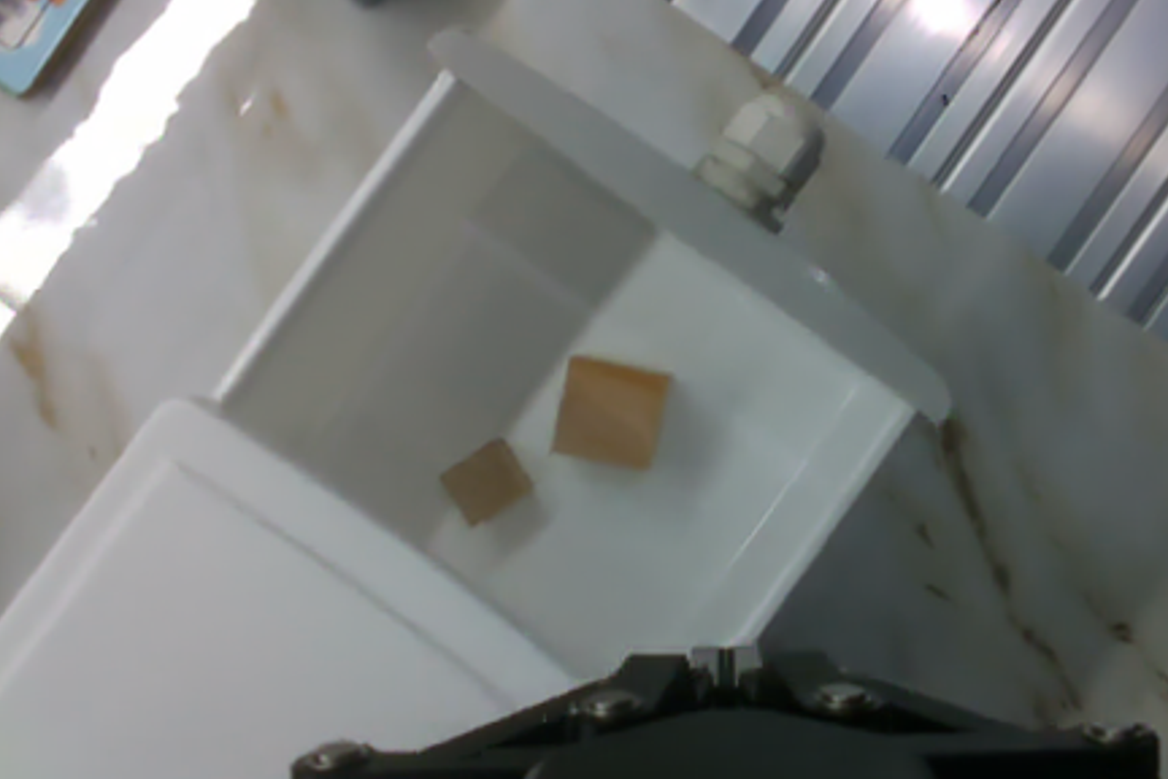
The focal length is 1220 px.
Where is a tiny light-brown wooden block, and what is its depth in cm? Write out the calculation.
Pixel: (617, 396)
Edge pixels: (563, 403), (661, 424)
Size in the image = sqrt((661 - 563)^2 + (424 - 403)^2) = 100 px
Actual size: about 3.0 cm
Depth = focal length * actual size / size in the image = 1220 * 3.0 / 100 = 36.6 cm
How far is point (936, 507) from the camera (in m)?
0.503
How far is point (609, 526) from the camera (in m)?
0.394
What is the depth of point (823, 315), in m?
0.317
